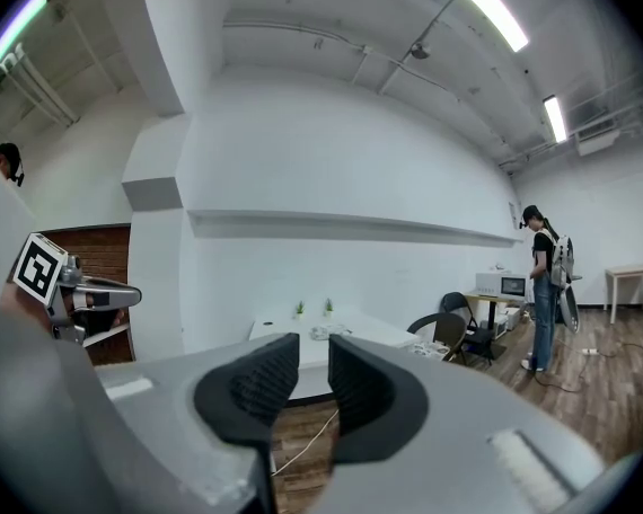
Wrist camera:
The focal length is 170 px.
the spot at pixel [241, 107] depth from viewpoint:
100.2 cm
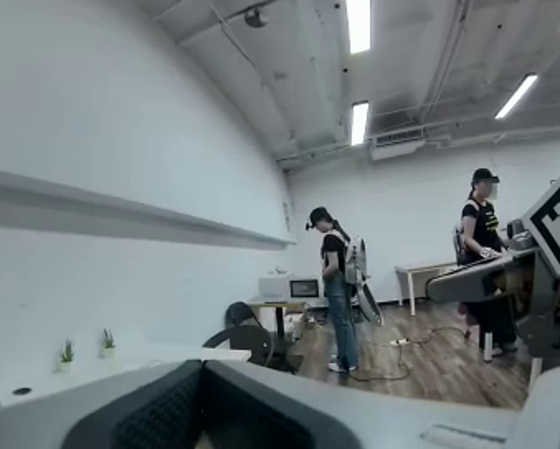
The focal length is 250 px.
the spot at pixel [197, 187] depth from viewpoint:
167.2 cm
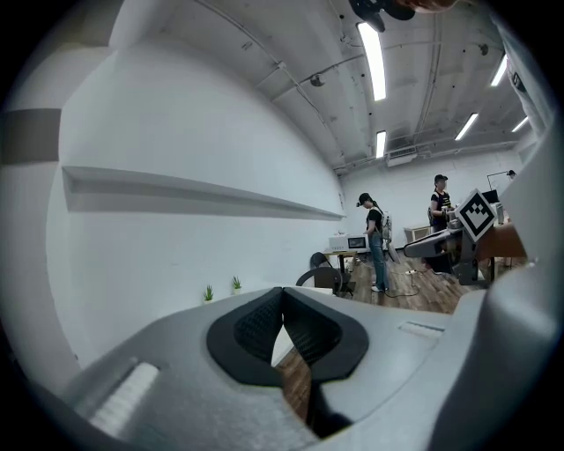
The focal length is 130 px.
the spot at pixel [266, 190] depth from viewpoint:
111.5 cm
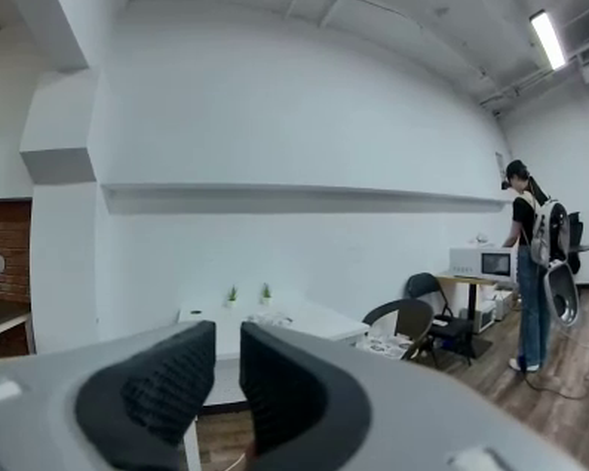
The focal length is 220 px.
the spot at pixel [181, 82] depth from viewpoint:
107.7 cm
